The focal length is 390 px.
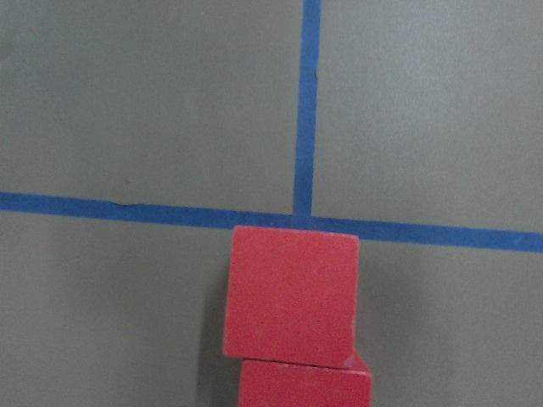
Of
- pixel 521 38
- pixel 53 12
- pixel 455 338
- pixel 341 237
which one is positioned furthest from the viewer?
pixel 53 12

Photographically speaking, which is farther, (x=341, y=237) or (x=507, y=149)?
(x=507, y=149)

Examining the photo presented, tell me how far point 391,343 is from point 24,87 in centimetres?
27.4

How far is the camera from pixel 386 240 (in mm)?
220

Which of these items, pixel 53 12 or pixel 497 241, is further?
pixel 53 12

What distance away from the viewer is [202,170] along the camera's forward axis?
0.23 meters

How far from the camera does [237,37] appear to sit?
0.24 meters

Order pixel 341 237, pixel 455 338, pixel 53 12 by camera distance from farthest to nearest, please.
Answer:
pixel 53 12
pixel 455 338
pixel 341 237

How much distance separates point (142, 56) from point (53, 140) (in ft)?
0.25

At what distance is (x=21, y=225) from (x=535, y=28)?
33.3 cm

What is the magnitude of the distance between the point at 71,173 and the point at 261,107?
0.405ft

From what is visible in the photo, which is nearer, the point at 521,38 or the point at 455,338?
the point at 455,338

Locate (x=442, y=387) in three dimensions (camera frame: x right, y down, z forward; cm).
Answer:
(9.1, 10.0, 20.9)

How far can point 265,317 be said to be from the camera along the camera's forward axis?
6.56 inches

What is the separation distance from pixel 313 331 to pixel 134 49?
20.3cm

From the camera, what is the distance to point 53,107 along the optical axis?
0.812 ft

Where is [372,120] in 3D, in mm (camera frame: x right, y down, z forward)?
(59, -48, 232)

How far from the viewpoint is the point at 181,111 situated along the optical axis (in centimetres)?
24.1

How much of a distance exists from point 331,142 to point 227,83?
0.07m

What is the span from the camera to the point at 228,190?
0.761ft

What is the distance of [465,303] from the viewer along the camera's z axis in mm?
214

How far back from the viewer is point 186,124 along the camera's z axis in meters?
0.24

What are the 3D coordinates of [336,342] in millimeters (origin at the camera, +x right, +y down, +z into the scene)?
(27, 59, 163)
